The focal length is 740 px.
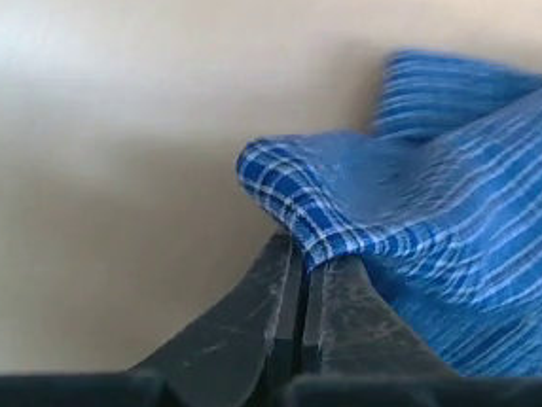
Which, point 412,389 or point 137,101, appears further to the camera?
point 137,101

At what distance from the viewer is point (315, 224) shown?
5.29 inches

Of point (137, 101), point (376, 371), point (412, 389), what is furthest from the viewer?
point (137, 101)

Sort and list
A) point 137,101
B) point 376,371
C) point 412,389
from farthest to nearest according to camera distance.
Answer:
point 137,101 > point 376,371 > point 412,389

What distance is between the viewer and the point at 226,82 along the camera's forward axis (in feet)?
1.037

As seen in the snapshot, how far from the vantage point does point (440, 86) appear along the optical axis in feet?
1.063

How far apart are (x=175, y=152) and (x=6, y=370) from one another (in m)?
0.105

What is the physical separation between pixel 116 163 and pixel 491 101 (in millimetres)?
166

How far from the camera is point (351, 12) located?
1.090 ft

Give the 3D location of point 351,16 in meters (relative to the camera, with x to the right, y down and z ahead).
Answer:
(0.037, -0.086, 0.332)

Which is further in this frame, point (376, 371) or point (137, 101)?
point (137, 101)

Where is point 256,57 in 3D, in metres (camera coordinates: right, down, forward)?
(-0.006, -0.063, 0.320)

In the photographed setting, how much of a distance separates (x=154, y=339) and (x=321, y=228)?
19.4cm

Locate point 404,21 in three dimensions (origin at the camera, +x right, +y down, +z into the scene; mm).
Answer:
(63, -86, 341)

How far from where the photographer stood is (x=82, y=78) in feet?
0.978

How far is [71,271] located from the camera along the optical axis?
11.84 inches

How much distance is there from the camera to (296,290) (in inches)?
4.22

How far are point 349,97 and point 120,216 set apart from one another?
113mm

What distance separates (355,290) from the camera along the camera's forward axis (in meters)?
0.106

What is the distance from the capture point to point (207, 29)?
31.2cm

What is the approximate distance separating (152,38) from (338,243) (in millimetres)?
200

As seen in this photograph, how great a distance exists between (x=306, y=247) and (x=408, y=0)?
0.804 feet

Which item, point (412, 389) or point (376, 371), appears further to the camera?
point (376, 371)
